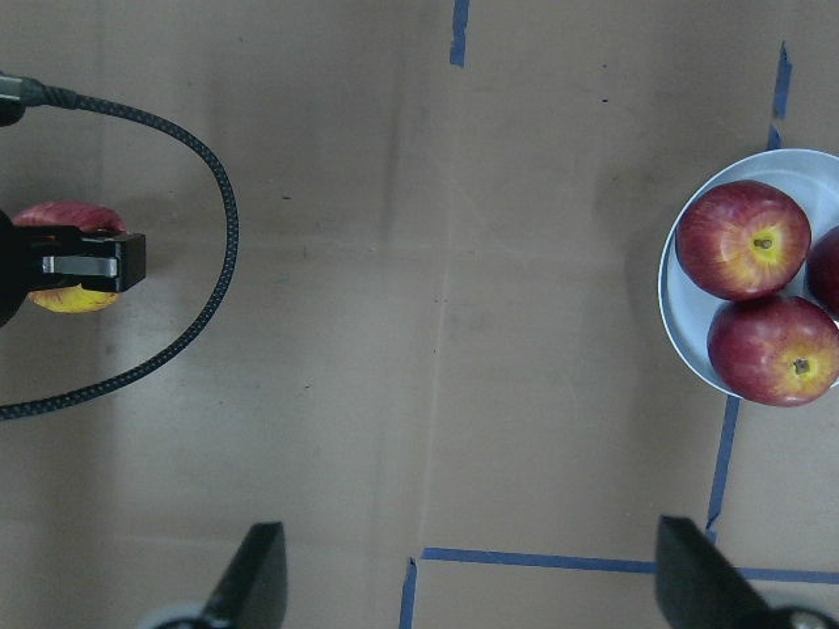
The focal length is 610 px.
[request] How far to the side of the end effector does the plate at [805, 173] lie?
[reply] right 266 mm
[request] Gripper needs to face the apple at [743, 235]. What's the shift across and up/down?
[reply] right 190 mm, up 82 mm
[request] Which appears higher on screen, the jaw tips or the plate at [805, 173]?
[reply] the plate at [805, 173]
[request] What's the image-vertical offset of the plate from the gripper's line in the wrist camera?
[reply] up 128 mm
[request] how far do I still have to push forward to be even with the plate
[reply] around 298 mm
